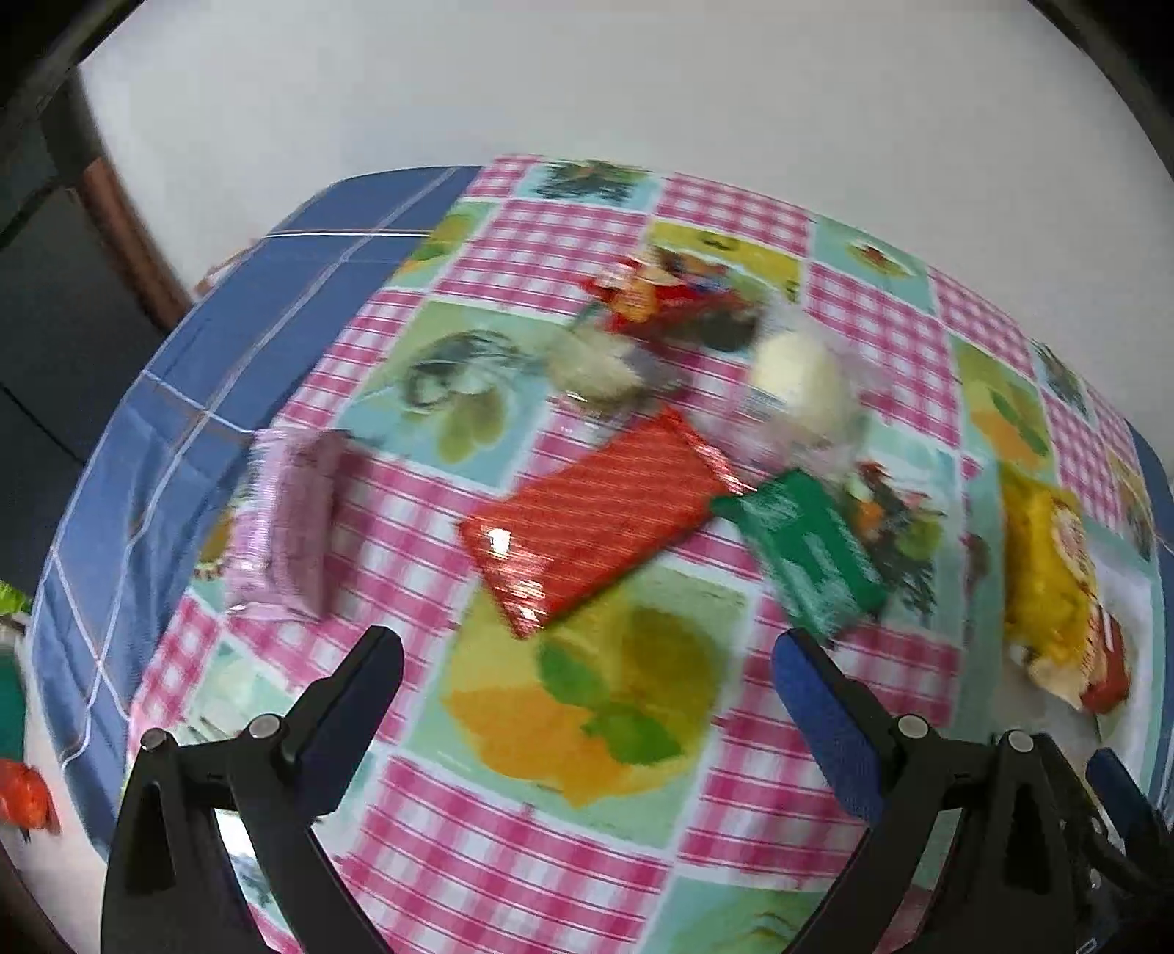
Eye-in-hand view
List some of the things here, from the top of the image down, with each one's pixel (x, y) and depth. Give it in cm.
red foil snack bar: [654, 293], 20.1 cm
red snack packet: [643, 299], 20.2 cm
clear plastic wrapped bun: [603, 373], 21.3 cm
clear plastic wrapped bun: [800, 406], 18.4 cm
red snack packet: [541, 550], 18.5 cm
pink snack packet: [274, 569], 16.3 cm
green snack packet: [825, 580], 15.9 cm
checkered fruit tablecloth: [453, 843], 13.8 cm

